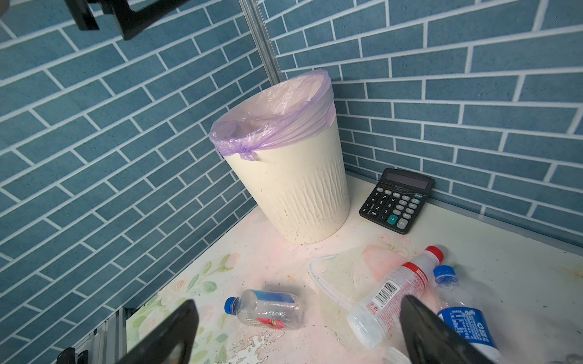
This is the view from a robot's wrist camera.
to point at the blue-labelled bottle at (464, 321) how must the gripper move in left right and up down
[centimeters] Positive means left and down.
(-22.5, 18.0)
Give the horizontal offset in the image from the fingertips to the red-capped bottle at (394, 291). [centimeters] Use signs: + is left.
-15.8
After going 10 cm forward, am I still short of the red-capped bottle at (394, 291)? Reply YES or NO.
YES
